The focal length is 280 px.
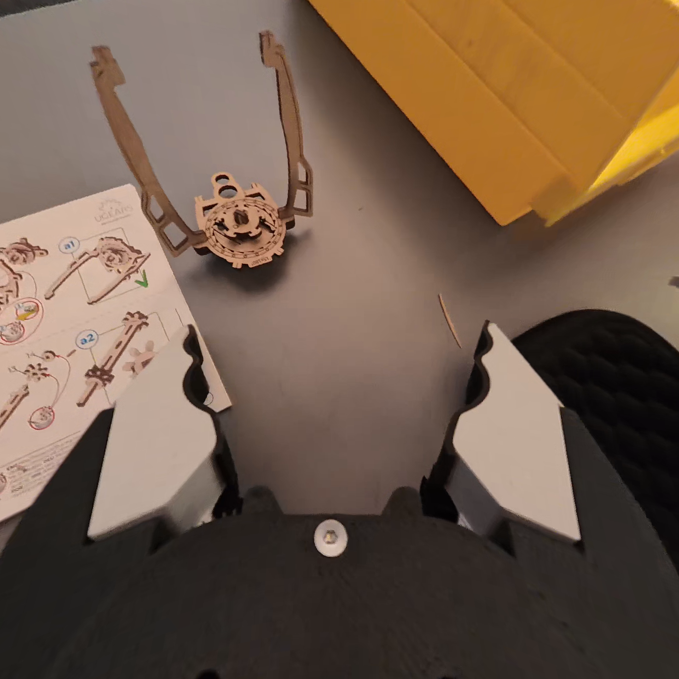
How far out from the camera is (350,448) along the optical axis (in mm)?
139

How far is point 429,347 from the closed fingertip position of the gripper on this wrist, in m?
0.05

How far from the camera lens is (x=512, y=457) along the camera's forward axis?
0.220 feet

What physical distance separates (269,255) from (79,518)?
119 millimetres

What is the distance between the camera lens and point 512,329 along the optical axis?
165 mm

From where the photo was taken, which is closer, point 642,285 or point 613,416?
point 613,416

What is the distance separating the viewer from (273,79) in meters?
0.20

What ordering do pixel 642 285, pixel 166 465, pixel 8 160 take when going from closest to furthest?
pixel 166 465 < pixel 8 160 < pixel 642 285

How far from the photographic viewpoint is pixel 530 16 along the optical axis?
0.11 metres

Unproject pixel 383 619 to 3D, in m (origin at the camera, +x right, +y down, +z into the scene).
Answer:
(0.006, 0.041, 0.041)

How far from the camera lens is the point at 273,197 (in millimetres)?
173

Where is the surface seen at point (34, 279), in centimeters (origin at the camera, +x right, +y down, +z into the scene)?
(-15.4, -3.0, 14.4)

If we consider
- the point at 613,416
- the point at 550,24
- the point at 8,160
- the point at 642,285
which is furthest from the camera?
the point at 642,285

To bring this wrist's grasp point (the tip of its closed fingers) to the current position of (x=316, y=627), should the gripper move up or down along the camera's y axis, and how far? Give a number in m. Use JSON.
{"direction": "down", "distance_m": 0.055}

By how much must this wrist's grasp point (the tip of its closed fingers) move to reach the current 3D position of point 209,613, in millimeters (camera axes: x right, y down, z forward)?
(-19, 55, -111)

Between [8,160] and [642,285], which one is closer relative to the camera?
[8,160]

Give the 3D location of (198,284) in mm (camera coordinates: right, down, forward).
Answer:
(-76, -30, 154)

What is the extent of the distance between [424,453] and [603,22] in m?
0.18

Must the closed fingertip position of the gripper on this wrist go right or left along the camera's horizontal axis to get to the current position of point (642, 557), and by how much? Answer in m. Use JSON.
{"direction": "right", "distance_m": 0.054}

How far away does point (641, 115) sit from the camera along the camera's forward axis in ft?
0.33

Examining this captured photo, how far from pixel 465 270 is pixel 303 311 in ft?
0.33

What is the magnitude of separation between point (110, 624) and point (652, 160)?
0.842 ft

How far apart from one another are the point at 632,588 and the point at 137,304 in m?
0.19

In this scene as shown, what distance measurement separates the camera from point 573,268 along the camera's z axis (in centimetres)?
18.0

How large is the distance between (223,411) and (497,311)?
160 millimetres

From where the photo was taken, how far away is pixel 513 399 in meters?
0.08

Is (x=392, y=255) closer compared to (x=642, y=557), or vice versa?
(x=642, y=557)
